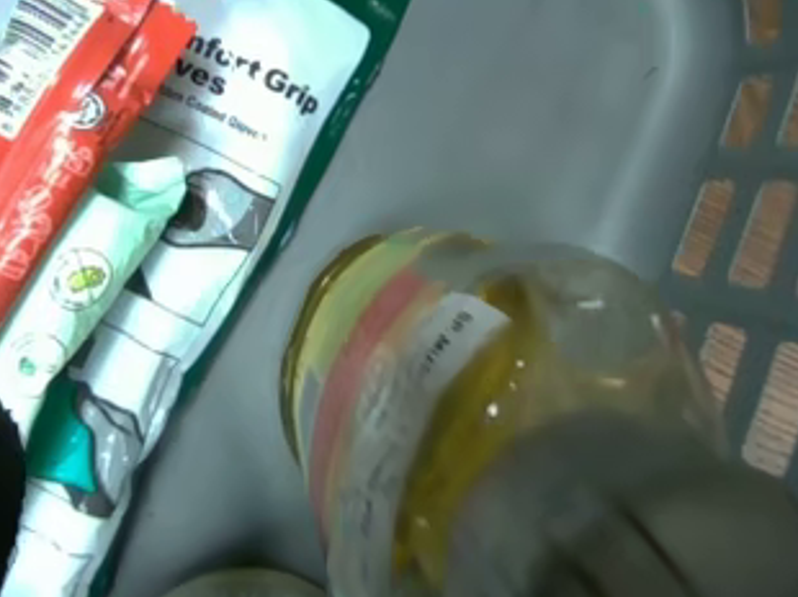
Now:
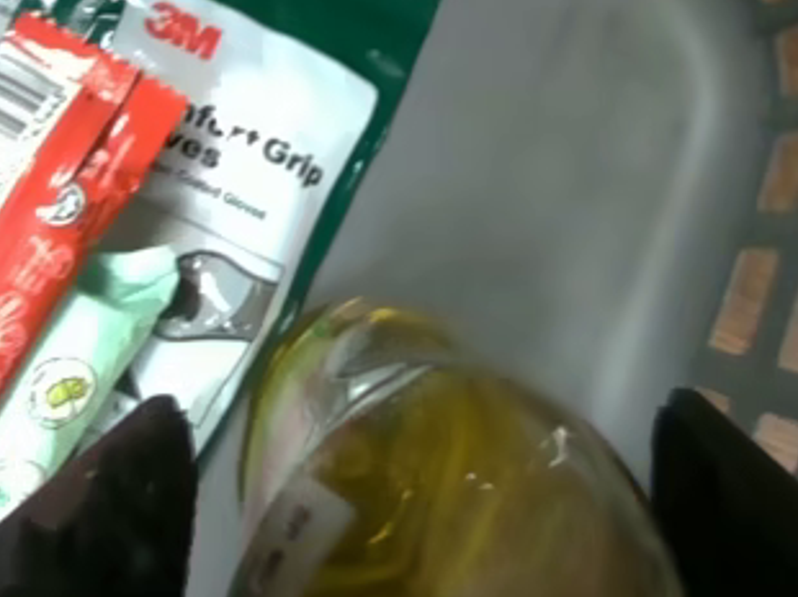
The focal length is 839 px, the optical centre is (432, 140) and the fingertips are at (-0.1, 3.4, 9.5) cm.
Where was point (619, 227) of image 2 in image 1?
[591, 162]
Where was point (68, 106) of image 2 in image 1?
[91, 26]
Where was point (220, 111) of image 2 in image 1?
[226, 44]
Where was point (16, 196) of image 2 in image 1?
[45, 102]
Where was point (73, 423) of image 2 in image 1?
[91, 308]
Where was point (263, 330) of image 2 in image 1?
[262, 242]
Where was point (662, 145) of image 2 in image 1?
[634, 89]
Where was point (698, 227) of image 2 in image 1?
[665, 163]
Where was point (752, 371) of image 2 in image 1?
[707, 288]
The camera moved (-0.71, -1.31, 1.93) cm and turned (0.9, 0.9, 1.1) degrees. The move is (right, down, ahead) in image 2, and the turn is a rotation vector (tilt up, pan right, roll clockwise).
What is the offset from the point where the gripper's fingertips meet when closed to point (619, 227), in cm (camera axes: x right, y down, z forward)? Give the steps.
Same point in image 1: (591, 162)
Lens distortion: small
Corrected for the turn = (591, 162) rotated by (-0.9, -0.9, -1.1) degrees = (578, 172)
Shift in y = 172 - 227 = -55 px
Pixels from centre = 172 - 140 = 32 px
Depth = (focal length · move down - pixels from centre · move ahead) / shift = (839 · (-1.31) - 32 · 1.93) / (-55) = (-1099.09 - 61.76) / (-55) = -1160.85 / (-55) = 21.1 cm
Right of the camera = (x - centre x) · depth / focal length = (619 - 432) · 21.1 / 839 = 4.7 cm
Down from the camera = (y - centre y) · depth / focal length = (227 - 140) · 21.1 / 839 = 2.2 cm
Offset = (right, down, depth) - fingertips = (4.7, 2.2, 21.1) - (-0.1, 3.4, 9.5) = (4.8, -1.2, 11.6) cm
If I closed now, would that point be between the fingertips? no
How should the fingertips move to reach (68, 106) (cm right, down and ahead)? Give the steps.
Same point in image 1: (91, 26)
Lens distortion: small
Corrected for the turn = (91, 26) rotated by (-0.9, -0.9, -1.1) degrees = (74, 45)
Shift in y = 45 - 106 = -61 px
Pixels from centre = 45 - 140 = -95 px
Depth = (focal length · move down - pixels from centre · move ahead) / shift = (839 · (-1.31) - (-95) · 1.93) / (-61) = (-1099.09 - (-183.35)) / (-61) = -915.74 / (-61) = 15.0 cm
Right of the camera = (x - centre x) · depth / focal length = (68 - 432) · 15.0 / 839 = -6.5 cm
Down from the camera = (y - centre y) · depth / focal length = (106 - 140) · 15.0 / 839 = -0.6 cm
Offset = (right, down, depth) - fingertips = (-6.5, -0.6, 15.0) - (-0.1, 3.4, 9.5) = (-6.4, -4.0, 5.5) cm
If I closed now, would that point be between the fingertips? no
